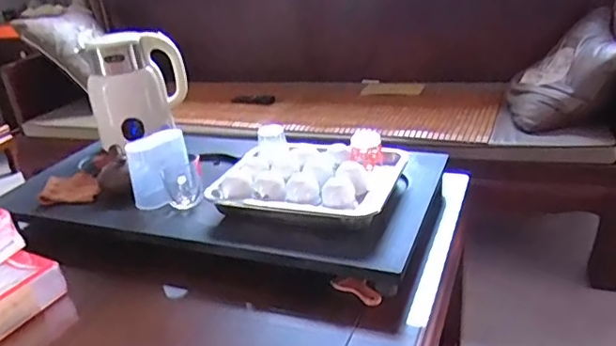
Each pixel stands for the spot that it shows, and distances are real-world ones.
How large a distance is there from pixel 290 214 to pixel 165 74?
54.8 centimetres

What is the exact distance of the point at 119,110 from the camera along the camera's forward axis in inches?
44.37

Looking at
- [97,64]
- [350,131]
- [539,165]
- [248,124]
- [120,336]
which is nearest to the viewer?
[120,336]

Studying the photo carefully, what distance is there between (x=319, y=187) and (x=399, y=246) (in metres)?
0.157

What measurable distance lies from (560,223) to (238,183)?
1.042 m

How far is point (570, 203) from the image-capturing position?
139.5cm

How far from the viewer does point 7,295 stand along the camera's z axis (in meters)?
0.722

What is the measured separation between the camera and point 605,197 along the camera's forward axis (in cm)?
137.6

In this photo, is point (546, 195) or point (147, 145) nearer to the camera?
point (147, 145)

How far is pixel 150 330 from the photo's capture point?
2.190 feet

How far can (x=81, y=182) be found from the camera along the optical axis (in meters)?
1.006

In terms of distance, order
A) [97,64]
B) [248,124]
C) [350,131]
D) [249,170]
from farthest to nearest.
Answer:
[248,124] > [350,131] > [97,64] > [249,170]

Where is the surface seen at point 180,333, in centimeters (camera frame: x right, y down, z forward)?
(-15.8, 19.8, 65.2)

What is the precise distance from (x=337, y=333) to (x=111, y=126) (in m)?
0.732

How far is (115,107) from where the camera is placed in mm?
1121

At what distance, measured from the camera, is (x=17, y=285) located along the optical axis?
0.736m

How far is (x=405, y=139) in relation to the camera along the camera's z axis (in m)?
1.496

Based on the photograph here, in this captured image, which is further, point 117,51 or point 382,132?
point 382,132

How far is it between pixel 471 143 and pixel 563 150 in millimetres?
229

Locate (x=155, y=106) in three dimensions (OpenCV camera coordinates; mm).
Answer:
(-333, -144, 1148)

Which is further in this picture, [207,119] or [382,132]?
[207,119]

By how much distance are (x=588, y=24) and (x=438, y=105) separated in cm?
50.8

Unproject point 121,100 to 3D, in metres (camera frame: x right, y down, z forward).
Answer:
(-0.397, -0.155, 1.120)
